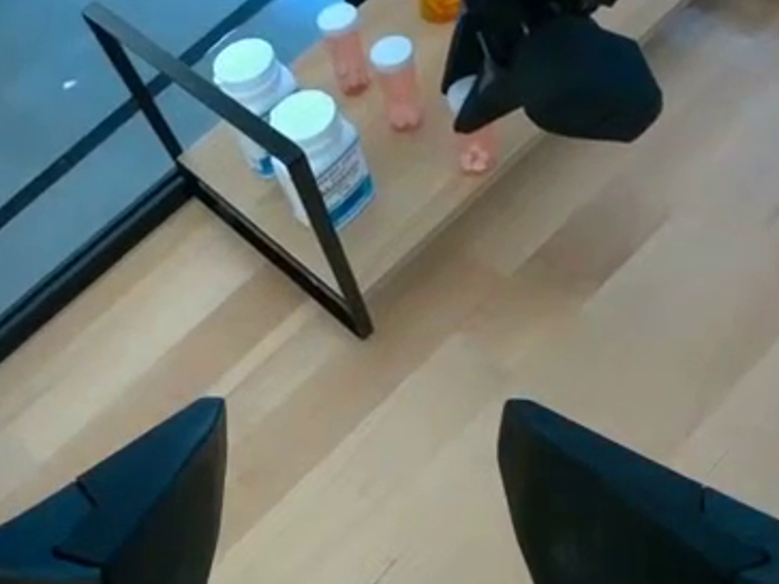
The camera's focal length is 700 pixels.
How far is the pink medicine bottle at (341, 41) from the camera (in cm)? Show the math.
Actual size ≈ 6.3 cm
Edges: (334, 6), (353, 94)
Size in pixels = √((353 - 334)² + (94 - 6)²) = 90 px
Distance from the camera = focal length × actual size / size in pixels = 700 × 6.3 / 90 = 49.0 cm
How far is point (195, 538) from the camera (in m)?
0.090
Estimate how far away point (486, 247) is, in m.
0.470
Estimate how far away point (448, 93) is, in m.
0.408
